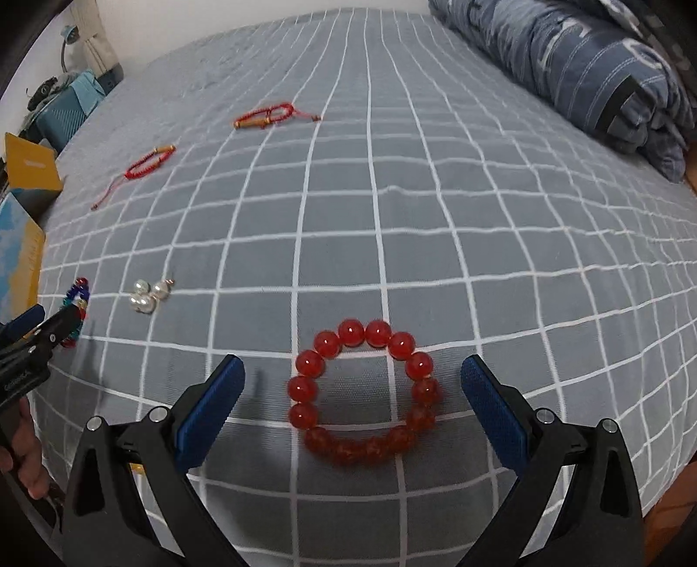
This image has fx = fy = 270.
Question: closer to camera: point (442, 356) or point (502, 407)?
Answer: I'd say point (502, 407).

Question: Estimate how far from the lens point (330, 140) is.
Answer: I'd estimate 8.5 inches.

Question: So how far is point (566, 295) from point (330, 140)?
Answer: Roughly 8.9 inches in a straight line.

